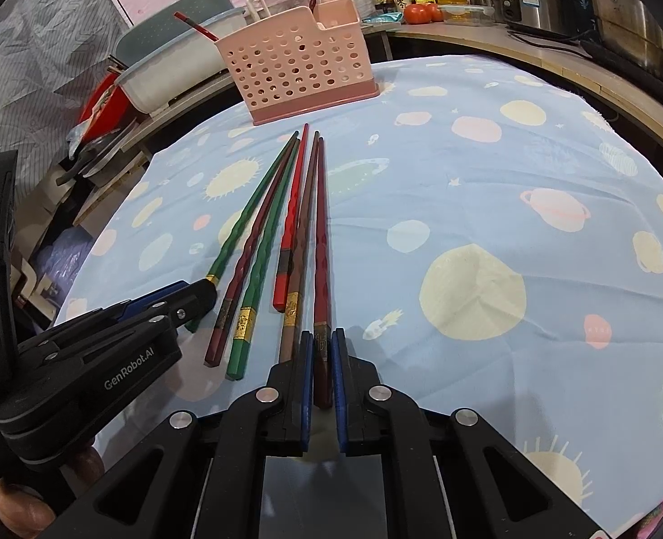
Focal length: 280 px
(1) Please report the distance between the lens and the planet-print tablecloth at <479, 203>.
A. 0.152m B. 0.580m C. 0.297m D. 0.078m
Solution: A
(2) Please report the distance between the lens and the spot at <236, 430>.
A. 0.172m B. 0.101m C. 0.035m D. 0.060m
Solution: D
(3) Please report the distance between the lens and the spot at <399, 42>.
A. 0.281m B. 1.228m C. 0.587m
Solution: C
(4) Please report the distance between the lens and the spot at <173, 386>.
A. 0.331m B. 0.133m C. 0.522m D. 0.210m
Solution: B
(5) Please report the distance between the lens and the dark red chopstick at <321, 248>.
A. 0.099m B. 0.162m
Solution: B
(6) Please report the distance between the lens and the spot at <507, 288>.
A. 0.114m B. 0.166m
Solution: A
